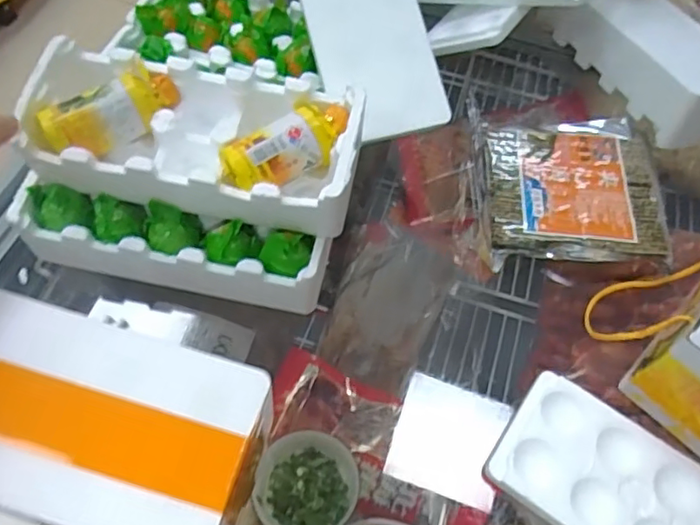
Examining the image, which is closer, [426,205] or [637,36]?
[637,36]

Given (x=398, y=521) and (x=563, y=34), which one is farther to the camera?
(x=563, y=34)

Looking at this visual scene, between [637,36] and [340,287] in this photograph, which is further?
[340,287]

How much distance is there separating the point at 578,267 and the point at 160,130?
0.550 meters

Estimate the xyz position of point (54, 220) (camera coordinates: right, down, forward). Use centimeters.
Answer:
(-27.9, -4.0, 56.1)

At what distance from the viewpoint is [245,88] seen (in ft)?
1.780

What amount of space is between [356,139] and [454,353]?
435 millimetres

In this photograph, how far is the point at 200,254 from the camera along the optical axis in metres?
0.543

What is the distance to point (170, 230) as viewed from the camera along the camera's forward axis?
1.824ft

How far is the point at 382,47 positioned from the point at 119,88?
264 mm

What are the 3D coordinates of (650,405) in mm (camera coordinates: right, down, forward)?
(277, 132, 550)

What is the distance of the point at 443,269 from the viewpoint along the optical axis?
0.885 meters

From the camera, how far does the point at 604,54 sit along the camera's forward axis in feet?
2.398

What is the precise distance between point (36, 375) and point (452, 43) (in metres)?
0.569

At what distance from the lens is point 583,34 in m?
0.751

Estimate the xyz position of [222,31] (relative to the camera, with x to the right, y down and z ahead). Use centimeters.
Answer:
(-14.6, -26.4, 68.0)

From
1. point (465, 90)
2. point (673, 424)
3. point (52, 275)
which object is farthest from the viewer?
point (465, 90)

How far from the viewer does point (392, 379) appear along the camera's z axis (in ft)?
2.568

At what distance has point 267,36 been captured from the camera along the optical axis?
0.703 m

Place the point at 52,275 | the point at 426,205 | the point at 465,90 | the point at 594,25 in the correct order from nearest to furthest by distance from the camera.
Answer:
the point at 52,275, the point at 594,25, the point at 465,90, the point at 426,205

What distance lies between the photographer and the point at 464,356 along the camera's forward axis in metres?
0.840

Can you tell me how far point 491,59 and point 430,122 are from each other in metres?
0.309

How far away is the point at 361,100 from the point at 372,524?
1.493ft
